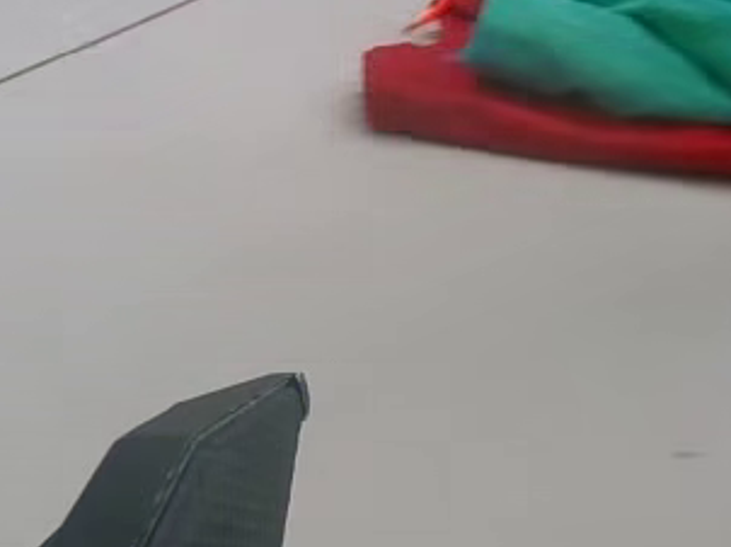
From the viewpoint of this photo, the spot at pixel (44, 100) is 38.9 cm away.
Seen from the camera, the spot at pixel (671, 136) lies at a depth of 38.1 cm.
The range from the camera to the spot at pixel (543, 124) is 38.0 cm.
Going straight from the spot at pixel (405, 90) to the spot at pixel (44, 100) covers 13.7 cm.
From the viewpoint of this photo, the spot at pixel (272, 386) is 9.6 cm away.
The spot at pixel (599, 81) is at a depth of 39.4 cm.
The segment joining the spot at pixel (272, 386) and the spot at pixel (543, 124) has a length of 30.3 cm.
